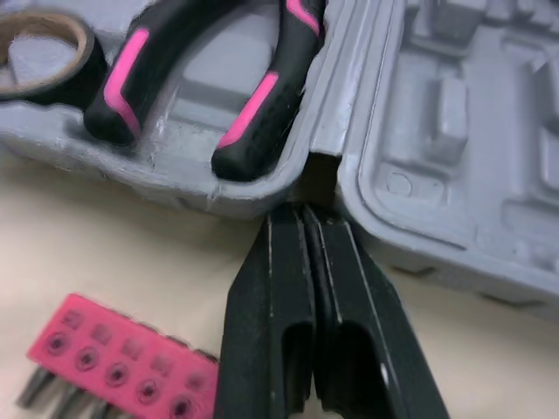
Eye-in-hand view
lens-to-point (167, 121) distance: 3.9 inches
3D dist point (138, 349) to point (460, 97): 4.3 inches
point (138, 349) depth estimate: 3.0 inches
point (460, 97) observed depth: 4.0 inches
point (127, 212) vs point (379, 292) farther: point (127, 212)
further back: point (324, 23) or point (39, 152): point (324, 23)
measured distance point (167, 121) to point (39, 152): 1.3 inches
distance between point (324, 23) and point (127, 212): 3.3 inches
